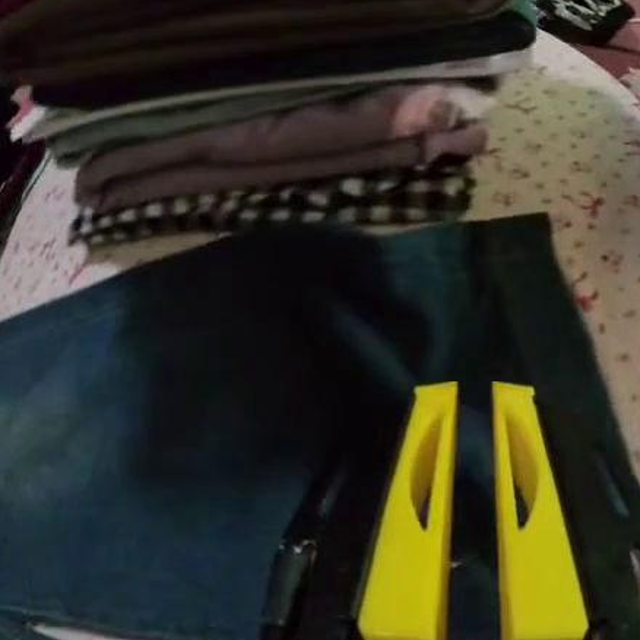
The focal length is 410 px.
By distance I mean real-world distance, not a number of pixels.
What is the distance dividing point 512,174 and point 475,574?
0.858 feet

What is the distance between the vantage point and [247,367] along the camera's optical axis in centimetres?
23.8

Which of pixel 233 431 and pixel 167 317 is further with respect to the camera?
pixel 167 317

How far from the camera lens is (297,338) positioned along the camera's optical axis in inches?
9.20

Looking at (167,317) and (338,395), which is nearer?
(338,395)

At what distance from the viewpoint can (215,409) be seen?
0.768ft

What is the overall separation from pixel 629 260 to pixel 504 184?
102 mm

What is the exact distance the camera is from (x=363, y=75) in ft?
0.71

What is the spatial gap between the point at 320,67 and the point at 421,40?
0.183 ft

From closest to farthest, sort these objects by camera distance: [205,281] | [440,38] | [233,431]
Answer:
1. [440,38]
2. [233,431]
3. [205,281]

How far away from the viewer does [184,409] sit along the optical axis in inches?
9.51

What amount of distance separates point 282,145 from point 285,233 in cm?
5.4

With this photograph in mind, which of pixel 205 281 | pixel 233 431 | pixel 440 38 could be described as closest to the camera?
pixel 440 38

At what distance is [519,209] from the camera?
0.815 ft

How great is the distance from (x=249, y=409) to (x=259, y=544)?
0.07 metres

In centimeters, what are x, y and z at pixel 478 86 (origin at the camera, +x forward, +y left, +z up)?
(21.8, -8.4, 14.6)

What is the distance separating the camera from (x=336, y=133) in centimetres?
23.1

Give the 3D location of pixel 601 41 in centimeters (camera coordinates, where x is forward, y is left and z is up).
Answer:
(43.3, -35.8, 43.6)

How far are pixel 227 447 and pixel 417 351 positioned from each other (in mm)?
116

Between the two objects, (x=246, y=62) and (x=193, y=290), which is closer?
(x=246, y=62)

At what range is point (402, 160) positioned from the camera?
9.48 inches

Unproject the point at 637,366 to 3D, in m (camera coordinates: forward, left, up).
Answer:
(0.177, -0.173, -0.020)

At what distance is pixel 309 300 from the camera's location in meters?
0.24
